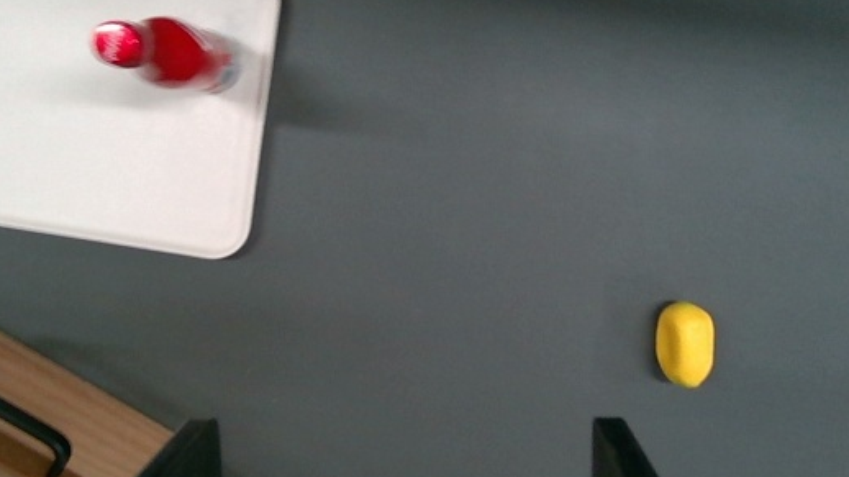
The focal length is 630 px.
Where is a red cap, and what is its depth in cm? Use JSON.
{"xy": [120, 48], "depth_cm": 39.4}
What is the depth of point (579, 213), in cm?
60.3
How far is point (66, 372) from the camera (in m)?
0.595
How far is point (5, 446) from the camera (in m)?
0.468
